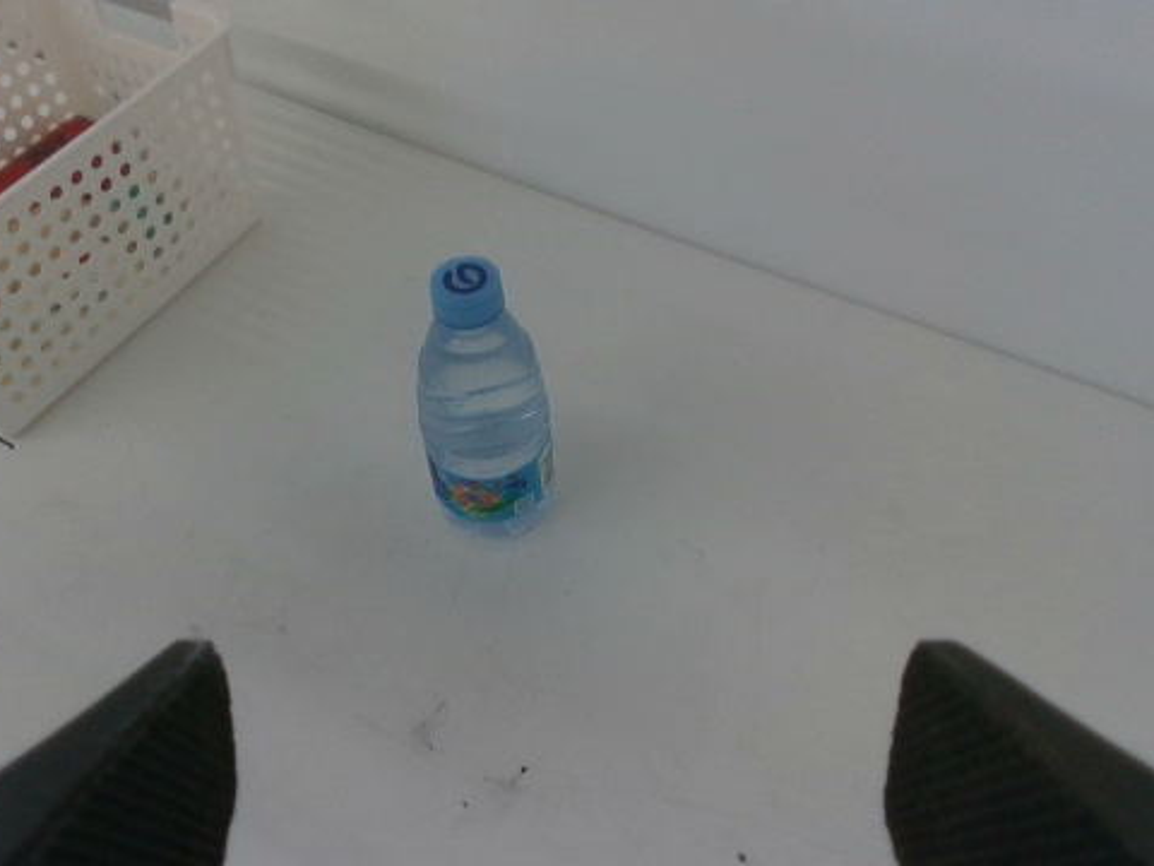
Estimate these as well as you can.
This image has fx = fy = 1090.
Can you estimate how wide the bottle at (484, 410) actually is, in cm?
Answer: 5.9 centimeters, roughly.
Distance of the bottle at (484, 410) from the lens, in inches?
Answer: About 19.9 inches from the camera.
